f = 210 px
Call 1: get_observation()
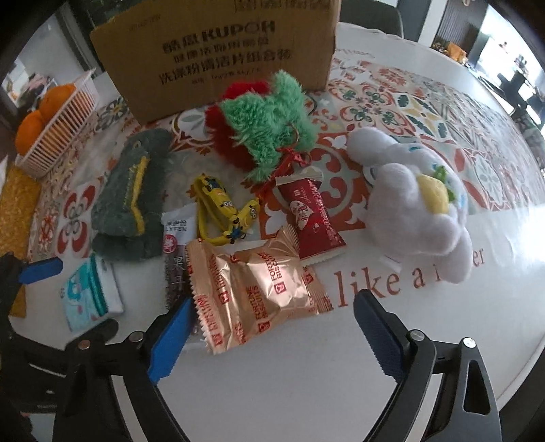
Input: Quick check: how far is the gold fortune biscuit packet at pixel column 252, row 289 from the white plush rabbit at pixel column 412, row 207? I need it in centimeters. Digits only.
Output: 9.6
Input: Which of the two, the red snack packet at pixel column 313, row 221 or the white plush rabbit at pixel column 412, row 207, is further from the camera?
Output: red snack packet
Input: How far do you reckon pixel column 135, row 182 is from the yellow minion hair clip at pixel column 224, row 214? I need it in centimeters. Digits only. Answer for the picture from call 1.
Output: 7.3
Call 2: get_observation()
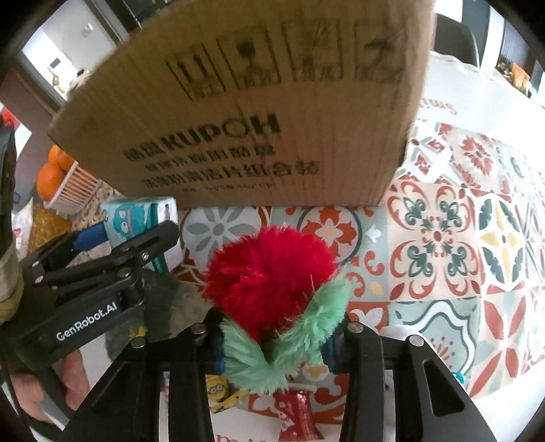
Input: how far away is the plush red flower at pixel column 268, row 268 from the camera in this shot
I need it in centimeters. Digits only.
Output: 9.0
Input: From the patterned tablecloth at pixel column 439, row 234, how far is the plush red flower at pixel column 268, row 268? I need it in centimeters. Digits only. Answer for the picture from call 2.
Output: 14.0
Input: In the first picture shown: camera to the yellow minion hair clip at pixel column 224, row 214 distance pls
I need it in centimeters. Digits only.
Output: 13.6
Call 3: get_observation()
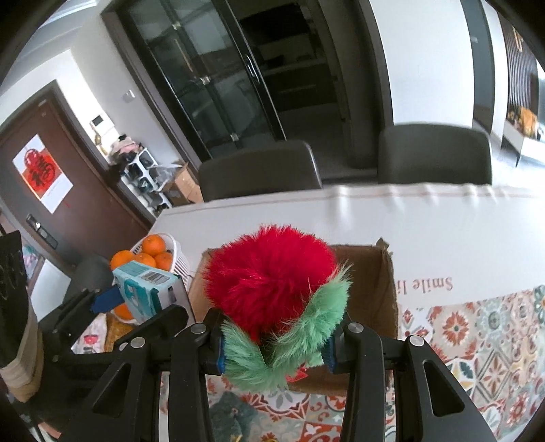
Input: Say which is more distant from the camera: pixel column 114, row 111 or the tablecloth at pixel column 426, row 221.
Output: pixel column 114, row 111
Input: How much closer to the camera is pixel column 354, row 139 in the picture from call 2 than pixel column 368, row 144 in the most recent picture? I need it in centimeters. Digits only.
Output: 126.7
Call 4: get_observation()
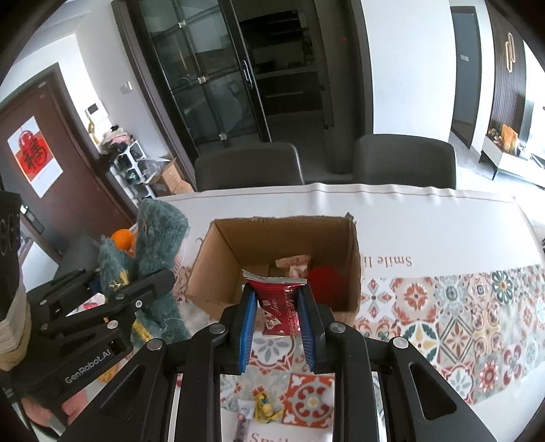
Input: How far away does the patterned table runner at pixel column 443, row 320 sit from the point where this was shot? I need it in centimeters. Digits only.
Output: 27.9
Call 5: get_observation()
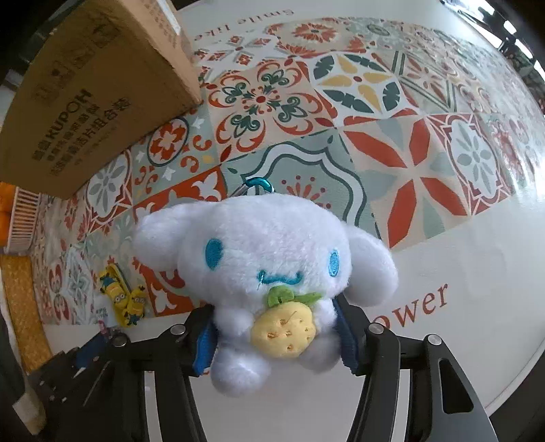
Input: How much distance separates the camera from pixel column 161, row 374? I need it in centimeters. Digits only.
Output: 5.0
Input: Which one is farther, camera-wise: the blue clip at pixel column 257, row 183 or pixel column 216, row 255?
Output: blue clip at pixel column 257, row 183
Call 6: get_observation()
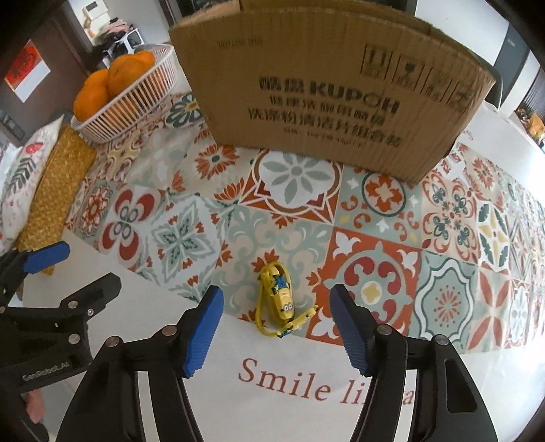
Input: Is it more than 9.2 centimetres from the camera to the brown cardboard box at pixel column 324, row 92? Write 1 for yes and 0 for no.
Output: 1
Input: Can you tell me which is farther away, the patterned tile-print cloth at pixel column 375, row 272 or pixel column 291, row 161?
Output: pixel column 291, row 161
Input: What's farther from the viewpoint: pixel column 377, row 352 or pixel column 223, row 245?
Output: pixel column 223, row 245
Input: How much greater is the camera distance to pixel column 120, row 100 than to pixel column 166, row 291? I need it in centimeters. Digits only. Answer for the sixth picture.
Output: 2.7
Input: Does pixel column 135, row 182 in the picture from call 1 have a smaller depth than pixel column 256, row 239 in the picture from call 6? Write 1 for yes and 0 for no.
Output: 1
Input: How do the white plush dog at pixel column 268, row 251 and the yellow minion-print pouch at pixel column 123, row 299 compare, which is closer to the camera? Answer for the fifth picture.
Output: white plush dog
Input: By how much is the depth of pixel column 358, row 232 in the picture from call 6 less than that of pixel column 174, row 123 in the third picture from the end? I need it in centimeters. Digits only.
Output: 122.6
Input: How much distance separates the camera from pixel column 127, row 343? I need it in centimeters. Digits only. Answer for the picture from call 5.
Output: 6.3
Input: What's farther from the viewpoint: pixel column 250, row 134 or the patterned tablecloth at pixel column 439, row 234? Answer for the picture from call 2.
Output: patterned tablecloth at pixel column 439, row 234
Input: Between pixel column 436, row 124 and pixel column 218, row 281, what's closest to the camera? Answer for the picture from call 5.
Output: pixel column 218, row 281
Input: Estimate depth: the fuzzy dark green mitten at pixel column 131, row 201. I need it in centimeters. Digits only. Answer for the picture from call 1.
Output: 12.4
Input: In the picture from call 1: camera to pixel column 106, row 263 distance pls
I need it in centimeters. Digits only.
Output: 14.3
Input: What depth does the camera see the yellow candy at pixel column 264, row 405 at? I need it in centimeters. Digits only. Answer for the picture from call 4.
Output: 25.2
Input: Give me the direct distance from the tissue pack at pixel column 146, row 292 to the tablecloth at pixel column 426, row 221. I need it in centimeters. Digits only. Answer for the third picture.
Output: 45.9
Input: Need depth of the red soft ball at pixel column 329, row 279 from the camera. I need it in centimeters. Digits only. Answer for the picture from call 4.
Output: 32.9
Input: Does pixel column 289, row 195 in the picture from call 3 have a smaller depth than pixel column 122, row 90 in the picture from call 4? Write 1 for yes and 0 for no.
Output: 1
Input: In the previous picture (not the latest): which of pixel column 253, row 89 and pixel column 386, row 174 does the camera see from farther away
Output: pixel column 253, row 89
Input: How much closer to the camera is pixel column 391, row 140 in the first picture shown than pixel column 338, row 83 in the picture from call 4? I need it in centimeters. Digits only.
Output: 97.1
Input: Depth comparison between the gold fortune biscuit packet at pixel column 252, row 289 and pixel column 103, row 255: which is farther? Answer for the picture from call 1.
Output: pixel column 103, row 255
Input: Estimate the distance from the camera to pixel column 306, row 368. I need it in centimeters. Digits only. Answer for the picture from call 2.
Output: 12.4
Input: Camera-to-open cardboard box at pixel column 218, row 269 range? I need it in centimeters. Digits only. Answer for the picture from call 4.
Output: 36.3
